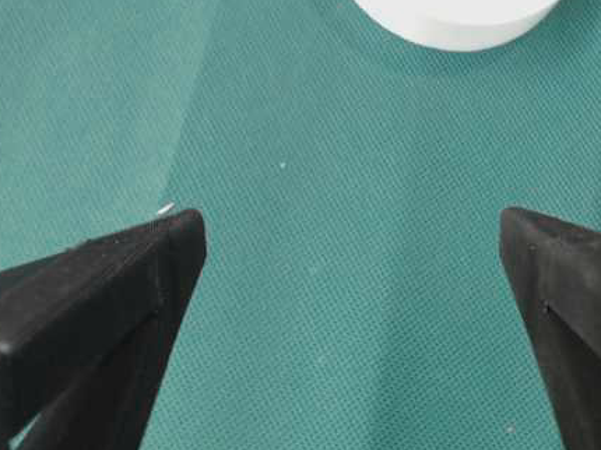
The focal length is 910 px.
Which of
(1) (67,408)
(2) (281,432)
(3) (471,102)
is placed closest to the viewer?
(1) (67,408)

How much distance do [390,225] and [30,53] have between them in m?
0.107

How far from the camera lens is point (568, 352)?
0.128 metres

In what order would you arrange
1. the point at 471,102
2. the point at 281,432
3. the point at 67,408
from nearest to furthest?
1. the point at 67,408
2. the point at 281,432
3. the point at 471,102

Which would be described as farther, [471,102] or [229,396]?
[471,102]

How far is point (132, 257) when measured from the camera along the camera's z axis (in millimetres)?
124

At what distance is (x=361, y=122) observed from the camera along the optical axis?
0.252 m

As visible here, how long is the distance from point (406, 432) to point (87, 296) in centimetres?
14.3

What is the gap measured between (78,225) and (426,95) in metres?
0.101

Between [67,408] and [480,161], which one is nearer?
[67,408]

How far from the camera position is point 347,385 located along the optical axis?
236 mm

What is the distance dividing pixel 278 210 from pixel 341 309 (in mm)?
31

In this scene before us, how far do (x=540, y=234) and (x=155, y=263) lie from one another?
5.6 cm

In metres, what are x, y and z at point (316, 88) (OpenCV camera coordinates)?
(0.004, -0.038, 0.253)

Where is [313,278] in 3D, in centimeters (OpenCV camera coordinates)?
(0.4, 1.4, 24.1)

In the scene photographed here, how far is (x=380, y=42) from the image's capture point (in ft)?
0.845

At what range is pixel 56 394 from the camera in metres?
0.101

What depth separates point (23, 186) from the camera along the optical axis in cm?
24.0

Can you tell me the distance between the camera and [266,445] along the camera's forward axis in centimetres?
23.1

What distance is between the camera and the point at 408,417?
23.5 cm

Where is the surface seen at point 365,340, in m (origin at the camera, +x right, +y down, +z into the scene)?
(0.017, 0.030, 0.239)

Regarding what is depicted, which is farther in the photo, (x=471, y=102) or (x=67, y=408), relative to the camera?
(x=471, y=102)

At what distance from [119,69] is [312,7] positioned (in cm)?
5.7
